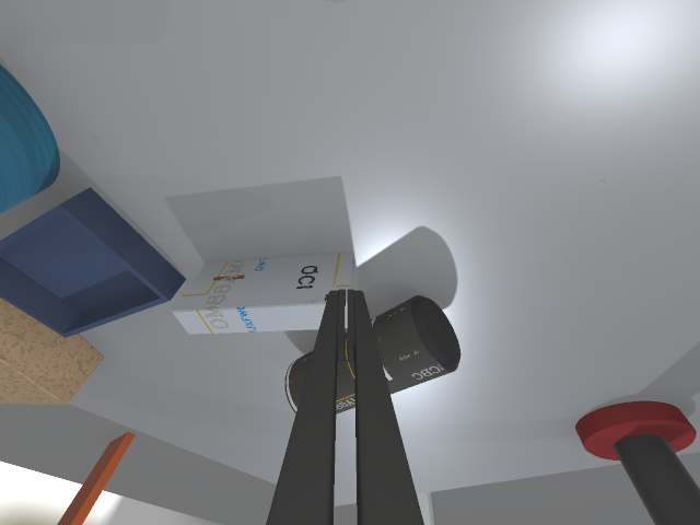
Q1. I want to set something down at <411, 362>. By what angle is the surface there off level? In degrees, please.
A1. 24

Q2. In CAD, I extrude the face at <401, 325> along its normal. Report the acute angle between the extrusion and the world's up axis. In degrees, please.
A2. 75

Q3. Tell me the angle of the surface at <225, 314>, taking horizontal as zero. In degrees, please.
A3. 2

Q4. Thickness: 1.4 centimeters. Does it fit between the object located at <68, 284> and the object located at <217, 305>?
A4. Yes.

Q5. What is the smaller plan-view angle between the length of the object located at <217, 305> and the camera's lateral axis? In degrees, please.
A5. 9

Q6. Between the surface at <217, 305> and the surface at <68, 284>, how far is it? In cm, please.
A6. 15.5

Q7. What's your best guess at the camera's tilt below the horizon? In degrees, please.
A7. 51

